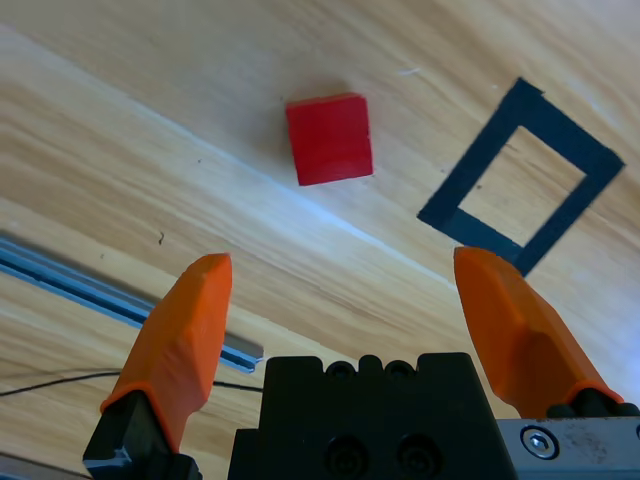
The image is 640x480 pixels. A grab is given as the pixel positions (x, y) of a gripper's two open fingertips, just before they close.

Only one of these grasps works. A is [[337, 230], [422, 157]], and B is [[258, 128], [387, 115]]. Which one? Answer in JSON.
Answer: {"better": "B", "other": "misses"}

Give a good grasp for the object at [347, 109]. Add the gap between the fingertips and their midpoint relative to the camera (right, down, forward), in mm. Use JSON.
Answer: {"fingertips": [[271, 143], [378, 125]], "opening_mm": 62, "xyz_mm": [3, -62, 225]}

